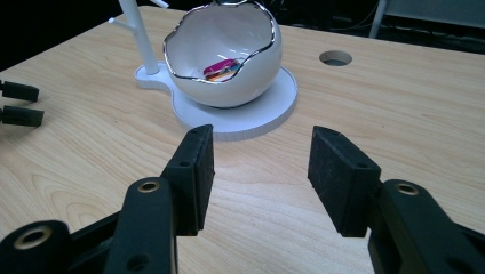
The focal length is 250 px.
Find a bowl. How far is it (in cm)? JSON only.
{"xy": [223, 42], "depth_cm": 34.0}
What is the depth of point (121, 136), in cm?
31.4
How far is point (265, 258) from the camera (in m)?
0.198
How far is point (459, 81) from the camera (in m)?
0.323
